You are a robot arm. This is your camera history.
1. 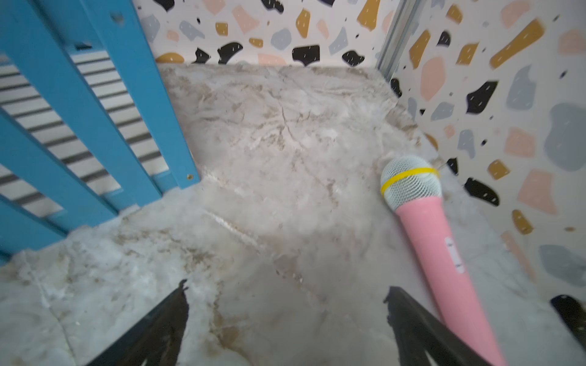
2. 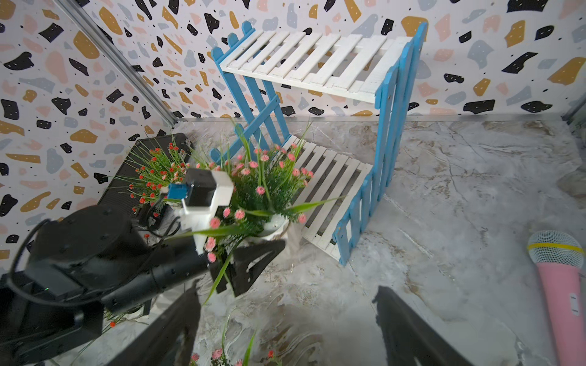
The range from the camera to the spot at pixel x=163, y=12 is fifty-three centimetres.
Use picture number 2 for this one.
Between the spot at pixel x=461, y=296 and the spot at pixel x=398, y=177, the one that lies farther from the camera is the spot at pixel x=398, y=177.
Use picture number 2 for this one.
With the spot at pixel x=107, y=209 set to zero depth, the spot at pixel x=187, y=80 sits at fifty centimetres.
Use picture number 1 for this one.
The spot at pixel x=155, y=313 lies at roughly eight centimetres from the camera.
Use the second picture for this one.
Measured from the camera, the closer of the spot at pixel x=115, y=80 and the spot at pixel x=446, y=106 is the spot at pixel x=446, y=106.
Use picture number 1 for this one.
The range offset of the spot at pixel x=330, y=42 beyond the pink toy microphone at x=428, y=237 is twenty-three centimetres.
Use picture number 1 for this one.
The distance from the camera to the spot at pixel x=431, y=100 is thirty-five centimetres.
